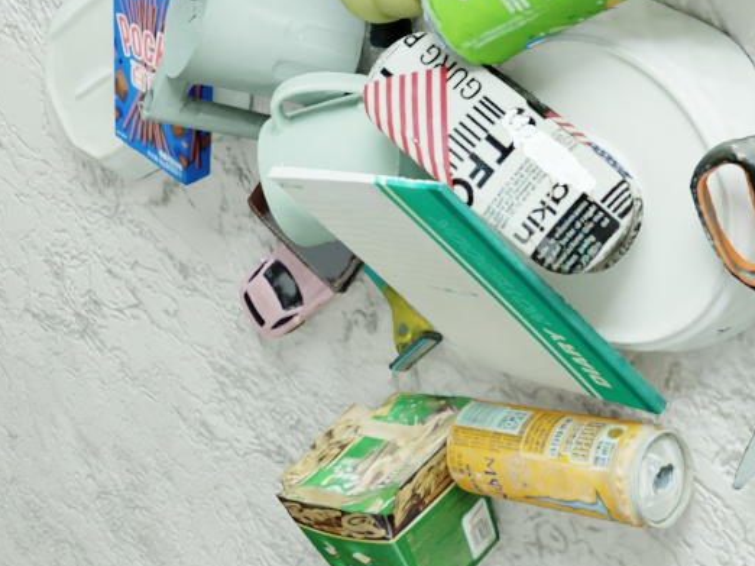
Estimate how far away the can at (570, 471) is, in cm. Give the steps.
Opposite edges: (448, 440), (692, 484)
Actual size ≈ 14.7 cm
Apparent size = √((692 − 448)² + (484 − 440)²) = 248 px
Focal length ≈ 1330 px
Depth = focal length × actual size ÷ apparent size = 1330 × 14.7 ÷ 248 = 78.8 cm
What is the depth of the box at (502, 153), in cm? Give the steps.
Opposite edges: (382, 52), (624, 254)
Actual size ≈ 16.6 cm
Apparent size = √((624 − 382)² + (254 − 52)²) = 315 px
Depth = focal length × actual size ÷ apparent size = 1330 × 16.6 ÷ 315 = 70.1 cm
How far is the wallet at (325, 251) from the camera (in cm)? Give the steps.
Opposite edges: (311, 94), (333, 293)
Actual size ≈ 13.1 cm
Apparent size = √((333 − 311)² + (293 − 94)²) = 200 px
Depth = focal length × actual size ÷ apparent size = 1330 × 13.1 ÷ 200 = 87.1 cm
